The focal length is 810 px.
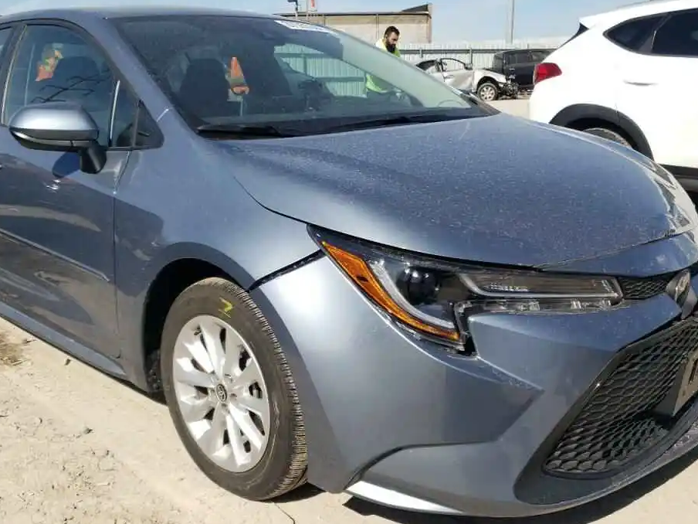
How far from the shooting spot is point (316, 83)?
127 inches

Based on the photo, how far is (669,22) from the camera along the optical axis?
20.4 feet

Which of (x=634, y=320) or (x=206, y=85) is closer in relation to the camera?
(x=634, y=320)

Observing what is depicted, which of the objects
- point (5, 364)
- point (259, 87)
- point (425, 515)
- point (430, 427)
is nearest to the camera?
point (430, 427)

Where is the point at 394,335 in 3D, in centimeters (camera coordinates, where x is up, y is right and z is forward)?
(-18, 11, 202)

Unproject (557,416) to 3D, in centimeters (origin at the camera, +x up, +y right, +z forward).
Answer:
(-38, 52, 202)

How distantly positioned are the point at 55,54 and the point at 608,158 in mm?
2183

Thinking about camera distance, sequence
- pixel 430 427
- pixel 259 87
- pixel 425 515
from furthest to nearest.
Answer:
pixel 259 87, pixel 425 515, pixel 430 427

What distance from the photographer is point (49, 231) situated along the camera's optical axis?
10.0 ft

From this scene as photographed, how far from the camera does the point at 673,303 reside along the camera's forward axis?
88.3 inches

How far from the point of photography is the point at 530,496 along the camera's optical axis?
6.81 feet

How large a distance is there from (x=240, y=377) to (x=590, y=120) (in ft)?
16.1

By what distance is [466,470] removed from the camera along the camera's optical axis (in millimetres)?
2045

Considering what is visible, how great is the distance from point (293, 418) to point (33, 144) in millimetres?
1408

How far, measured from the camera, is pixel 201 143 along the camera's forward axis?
8.36ft

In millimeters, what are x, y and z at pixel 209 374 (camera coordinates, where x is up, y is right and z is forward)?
(-355, -441, 2523)

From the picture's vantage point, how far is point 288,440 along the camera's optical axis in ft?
7.39

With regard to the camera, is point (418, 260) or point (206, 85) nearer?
point (418, 260)

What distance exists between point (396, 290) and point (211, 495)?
1049 mm

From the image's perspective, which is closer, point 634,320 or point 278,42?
point 634,320

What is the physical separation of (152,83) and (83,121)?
0.89ft

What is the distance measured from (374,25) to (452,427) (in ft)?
129

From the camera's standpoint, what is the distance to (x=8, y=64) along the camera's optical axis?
356cm
